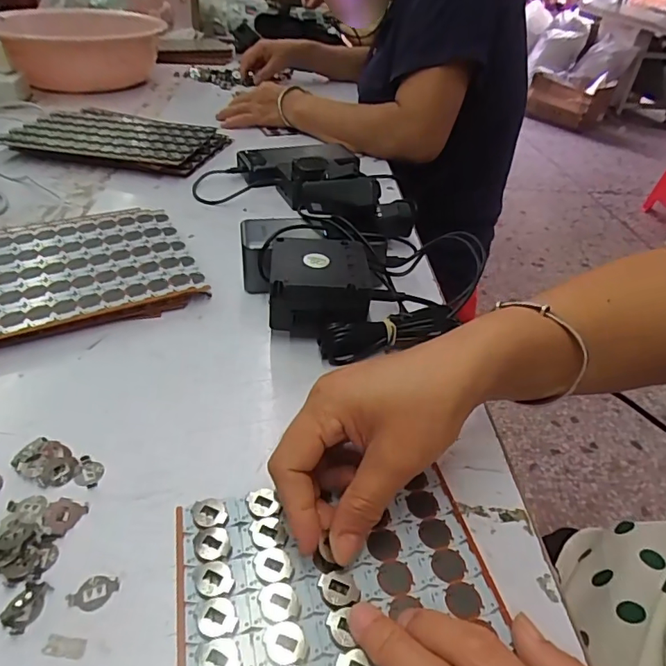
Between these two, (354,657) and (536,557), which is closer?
(354,657)

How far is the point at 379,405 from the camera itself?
25.1 cm

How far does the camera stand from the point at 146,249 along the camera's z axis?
0.46 metres

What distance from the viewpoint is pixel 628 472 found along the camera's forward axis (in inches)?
49.31

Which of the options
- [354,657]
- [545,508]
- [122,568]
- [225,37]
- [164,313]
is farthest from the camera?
[225,37]

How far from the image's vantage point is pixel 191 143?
0.69 metres

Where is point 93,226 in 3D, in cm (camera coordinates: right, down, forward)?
(-23.8, -10.6, 48.9)

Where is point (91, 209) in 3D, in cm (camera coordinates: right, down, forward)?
(-28.1, -14.4, 57.3)

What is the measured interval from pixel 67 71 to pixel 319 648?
104.1 cm

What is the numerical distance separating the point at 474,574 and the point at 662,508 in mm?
1187

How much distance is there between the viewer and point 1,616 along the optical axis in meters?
0.23

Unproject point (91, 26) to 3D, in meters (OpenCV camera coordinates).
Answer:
(-0.489, -0.619, 0.991)

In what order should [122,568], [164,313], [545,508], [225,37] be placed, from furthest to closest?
[225,37], [545,508], [164,313], [122,568]

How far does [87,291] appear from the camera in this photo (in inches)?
16.11

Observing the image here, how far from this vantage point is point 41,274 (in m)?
0.42

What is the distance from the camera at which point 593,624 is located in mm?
297

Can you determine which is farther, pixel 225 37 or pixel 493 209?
pixel 225 37

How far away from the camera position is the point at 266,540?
0.27 m

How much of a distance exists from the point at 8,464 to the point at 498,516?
0.29 m

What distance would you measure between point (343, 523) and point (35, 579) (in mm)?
156

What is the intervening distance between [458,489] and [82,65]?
1.00 meters

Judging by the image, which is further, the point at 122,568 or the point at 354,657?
the point at 122,568

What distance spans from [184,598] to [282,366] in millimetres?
176
